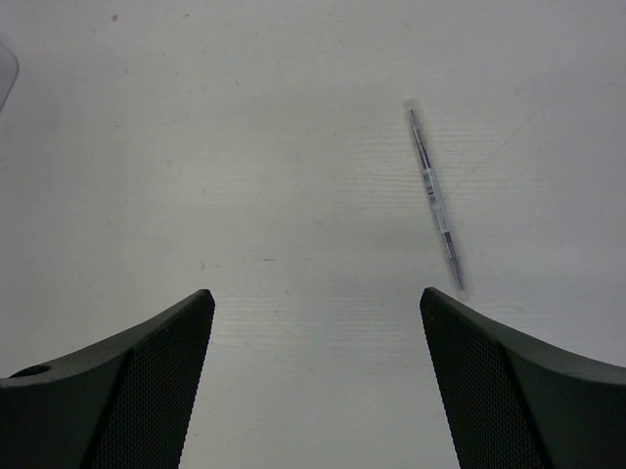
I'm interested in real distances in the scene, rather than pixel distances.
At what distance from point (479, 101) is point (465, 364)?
8.94 inches

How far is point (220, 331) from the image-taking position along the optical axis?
0.337 m

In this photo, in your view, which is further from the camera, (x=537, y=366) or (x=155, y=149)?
(x=155, y=149)

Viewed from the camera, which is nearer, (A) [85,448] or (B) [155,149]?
(A) [85,448]

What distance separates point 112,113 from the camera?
0.341 meters

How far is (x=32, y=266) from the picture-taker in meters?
0.378

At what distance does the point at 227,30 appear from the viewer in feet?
1.015

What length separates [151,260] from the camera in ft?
1.137

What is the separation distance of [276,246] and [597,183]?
23.8cm

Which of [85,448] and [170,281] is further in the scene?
[170,281]

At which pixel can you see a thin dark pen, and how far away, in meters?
(435,195), 0.286 meters

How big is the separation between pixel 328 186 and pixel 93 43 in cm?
25.0

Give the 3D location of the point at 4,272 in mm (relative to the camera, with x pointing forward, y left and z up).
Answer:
(387, 322, -32)

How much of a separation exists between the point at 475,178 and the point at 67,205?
14.32 inches

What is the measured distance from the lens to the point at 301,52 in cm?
29.8

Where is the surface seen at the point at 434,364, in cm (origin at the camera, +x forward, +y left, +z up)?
(13.4, -4.0, -4.4)

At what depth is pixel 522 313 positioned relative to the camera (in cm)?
28.0

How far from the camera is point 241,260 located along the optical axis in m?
0.326
